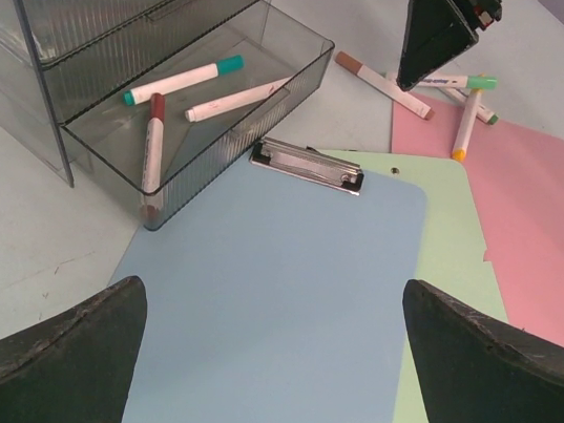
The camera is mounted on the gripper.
What is the distance that the fingertips are from the pink board at (528, 193)? Use millimeters. Reply in plain English.
Straight-line range from the fingertips to the pink board at (528, 193): 401 mm.
